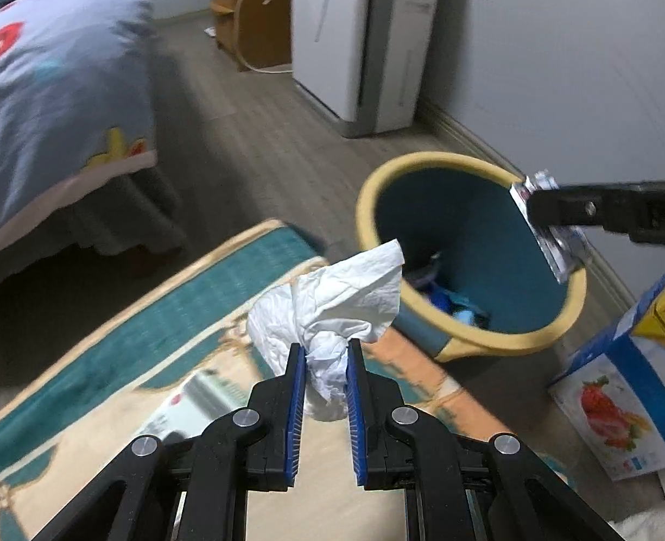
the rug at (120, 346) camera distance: 24.4 cm
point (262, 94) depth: 100.4 cm
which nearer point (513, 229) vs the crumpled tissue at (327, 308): the crumpled tissue at (327, 308)
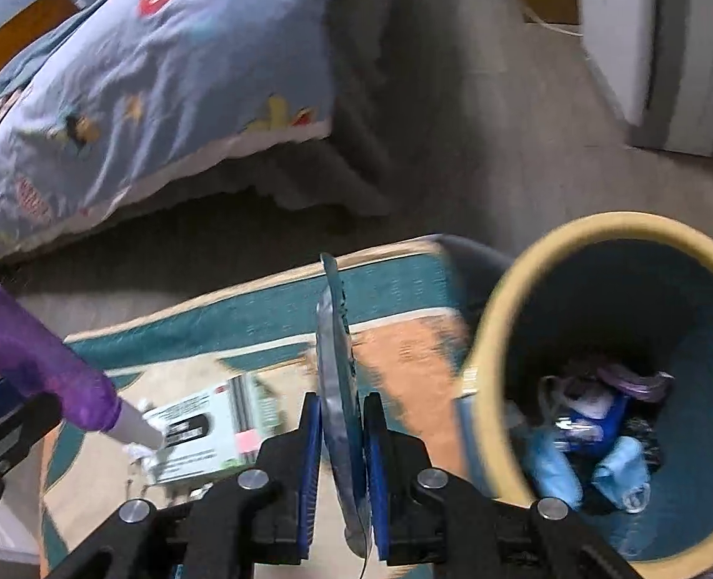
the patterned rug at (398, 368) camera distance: 26.8 cm
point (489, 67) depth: 82.5 cm
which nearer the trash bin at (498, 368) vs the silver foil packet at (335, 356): the silver foil packet
